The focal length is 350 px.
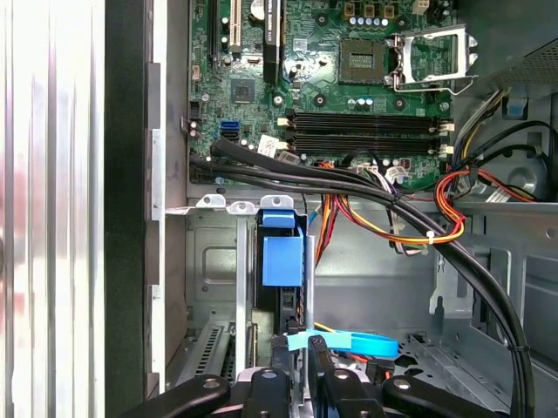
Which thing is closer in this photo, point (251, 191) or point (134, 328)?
point (134, 328)

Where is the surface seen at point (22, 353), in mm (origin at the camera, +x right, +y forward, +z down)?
(-251, 333, 137)

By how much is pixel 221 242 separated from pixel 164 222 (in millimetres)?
165

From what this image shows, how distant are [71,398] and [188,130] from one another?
0.29m

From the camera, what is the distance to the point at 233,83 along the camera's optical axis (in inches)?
12.38

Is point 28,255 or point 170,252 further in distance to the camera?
point 28,255

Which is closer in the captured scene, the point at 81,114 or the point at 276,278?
the point at 276,278

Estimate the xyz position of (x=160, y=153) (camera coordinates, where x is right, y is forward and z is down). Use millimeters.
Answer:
(-58, 168, -29)

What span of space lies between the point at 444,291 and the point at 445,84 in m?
0.19

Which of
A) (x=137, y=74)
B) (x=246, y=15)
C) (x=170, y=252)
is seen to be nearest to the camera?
(x=137, y=74)

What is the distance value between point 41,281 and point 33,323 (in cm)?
4.2

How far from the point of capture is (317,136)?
1.024 ft

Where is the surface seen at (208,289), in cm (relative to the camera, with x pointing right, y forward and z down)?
(-6.8, 33.4, 7.4)

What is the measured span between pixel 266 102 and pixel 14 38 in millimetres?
247

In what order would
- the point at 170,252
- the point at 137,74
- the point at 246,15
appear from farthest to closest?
the point at 246,15 → the point at 170,252 → the point at 137,74

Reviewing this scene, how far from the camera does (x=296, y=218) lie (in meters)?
0.19

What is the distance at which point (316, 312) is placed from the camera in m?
0.34

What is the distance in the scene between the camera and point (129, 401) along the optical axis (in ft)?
0.54

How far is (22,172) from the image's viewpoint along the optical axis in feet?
1.07

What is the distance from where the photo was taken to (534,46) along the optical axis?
235 millimetres

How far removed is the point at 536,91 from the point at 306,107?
0.704ft

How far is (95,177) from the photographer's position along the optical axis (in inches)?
12.98

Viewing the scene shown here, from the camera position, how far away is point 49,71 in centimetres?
32.4
